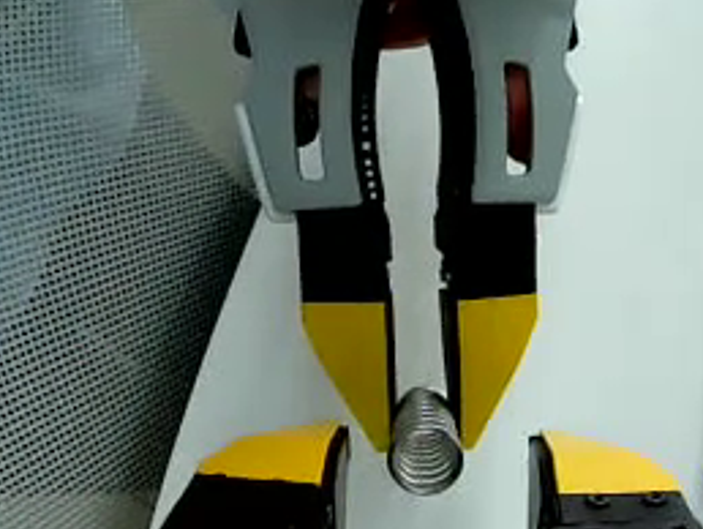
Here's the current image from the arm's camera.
**distance camera the spot at pixel <25, 421>
Answer in m. A rough figure will do.**
0.22m

**Estimate the camera's range to the spot at pixel <4, 241>. Answer in m. A rough figure will do.**
0.22m

**Check which of the spot at pixel <598, 396> and the spot at pixel <284, 173> is farther from the camera.**
the spot at pixel <598, 396>

**For the log: distance between the spot at pixel <284, 173> and the spot at pixel <4, 241>? Answer in m. A rough figure will do.**
0.16m

**Say the depth of the spot at pixel <388, 113>. Answer in m. A rough figure will do.**
0.30m

**What distance is the spot at pixel <407, 235> from the camera at? Answer in m. A rough figure will do.**
0.27m

